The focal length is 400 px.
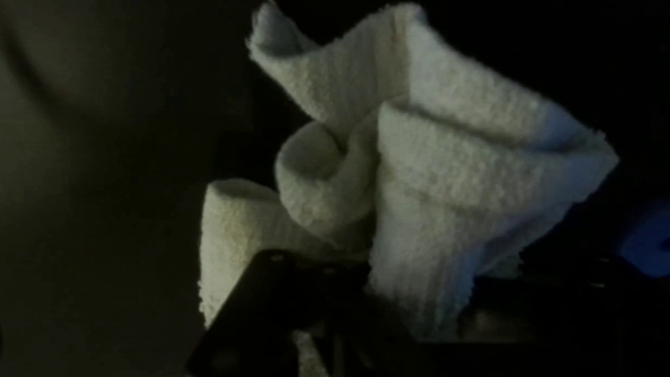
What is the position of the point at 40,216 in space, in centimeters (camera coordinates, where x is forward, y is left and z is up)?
(16.6, 12.0, -1.1)

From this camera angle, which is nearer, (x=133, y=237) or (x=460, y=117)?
(x=460, y=117)

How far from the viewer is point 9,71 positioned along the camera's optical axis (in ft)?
0.43

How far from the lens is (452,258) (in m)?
0.11

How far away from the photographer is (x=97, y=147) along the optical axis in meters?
0.15

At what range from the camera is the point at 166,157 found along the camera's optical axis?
0.15m

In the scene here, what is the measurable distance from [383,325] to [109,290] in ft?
0.51

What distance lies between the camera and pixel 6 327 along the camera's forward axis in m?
0.21

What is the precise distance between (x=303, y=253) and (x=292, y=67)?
0.06 meters

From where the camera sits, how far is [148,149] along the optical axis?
0.15m

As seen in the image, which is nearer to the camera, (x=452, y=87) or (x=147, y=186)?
(x=452, y=87)

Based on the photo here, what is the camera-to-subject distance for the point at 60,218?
0.17 meters

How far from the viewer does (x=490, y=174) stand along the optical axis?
0.348ft

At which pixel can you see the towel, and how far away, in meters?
(437, 172), 0.110 meters

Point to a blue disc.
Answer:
[650, 239]

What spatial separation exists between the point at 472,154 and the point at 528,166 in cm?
1.5

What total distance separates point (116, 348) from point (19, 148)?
0.409ft

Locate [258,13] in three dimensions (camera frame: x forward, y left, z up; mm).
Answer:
(121, 23, 52)
